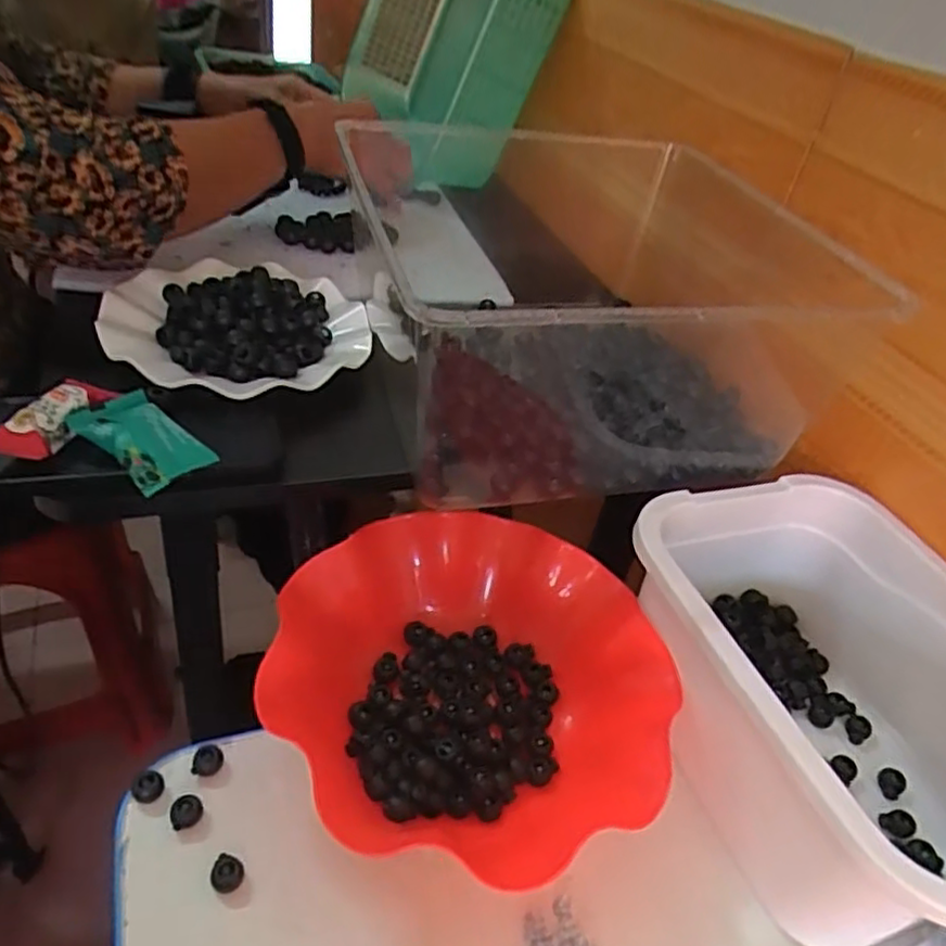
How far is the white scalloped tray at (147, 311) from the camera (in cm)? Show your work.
Opposite edges: (94, 323), (372, 341)
Physical size ~ 20.2 cm
Apparent size = sqrt((372 - 94)**2 + (341 - 323)**2) = 279 px
Focal length ~ 720 px
Depth = focal length * physical size / apparent size = 720 * 20.2 / 279 = 52.1 cm
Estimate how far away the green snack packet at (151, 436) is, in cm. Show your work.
Opposite edges: (65, 419), (219, 460)
Physical size ~ 8.9 cm
Apparent size = sqrt((219 - 65)**2 + (460 - 419)**2) = 159 px
Depth = focal length * physical size / apparent size = 720 * 8.9 / 159 = 40.3 cm
